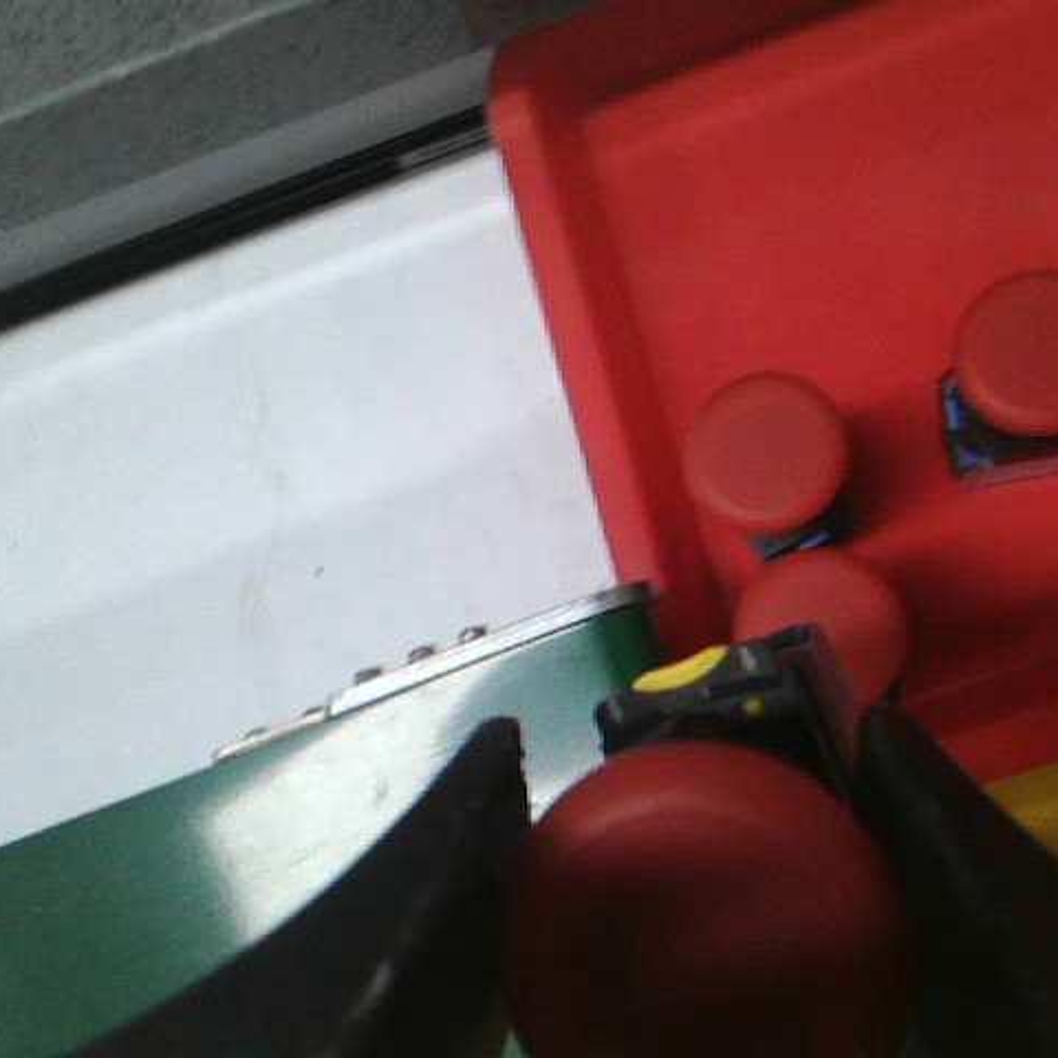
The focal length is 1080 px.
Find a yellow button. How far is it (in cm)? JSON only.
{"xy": [697, 666], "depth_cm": 12.2}
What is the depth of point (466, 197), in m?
0.362
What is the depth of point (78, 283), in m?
0.375
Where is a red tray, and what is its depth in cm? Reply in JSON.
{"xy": [790, 186], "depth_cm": 34.3}
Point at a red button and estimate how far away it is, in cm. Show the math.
Pixel: (1039, 347)
Edges: (1041, 272), (1041, 435)
Size in the image = 435 - 272 = 163 px
True size: about 3.7 cm
Depth = focal length * true size / size in the image = 1080 * 3.7 / 163 = 24.5 cm
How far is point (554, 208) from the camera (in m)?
0.323
